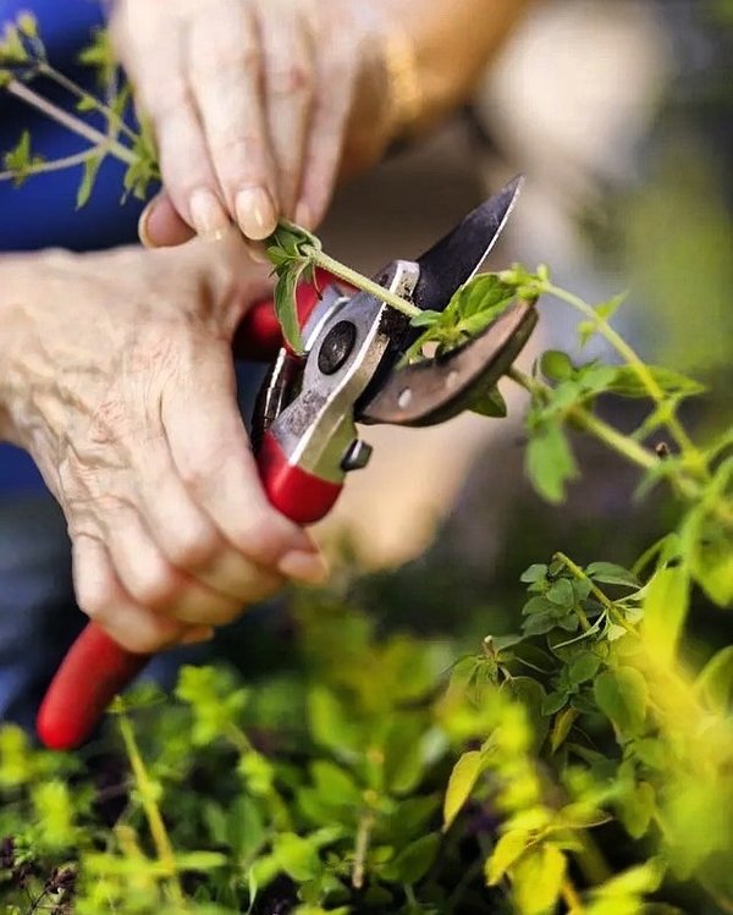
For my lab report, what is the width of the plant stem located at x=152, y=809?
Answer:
0.003 metres
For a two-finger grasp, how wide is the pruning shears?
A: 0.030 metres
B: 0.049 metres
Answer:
B
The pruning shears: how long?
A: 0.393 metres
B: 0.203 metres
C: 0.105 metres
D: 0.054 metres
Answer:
B
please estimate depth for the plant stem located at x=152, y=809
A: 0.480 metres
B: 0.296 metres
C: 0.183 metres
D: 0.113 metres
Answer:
A
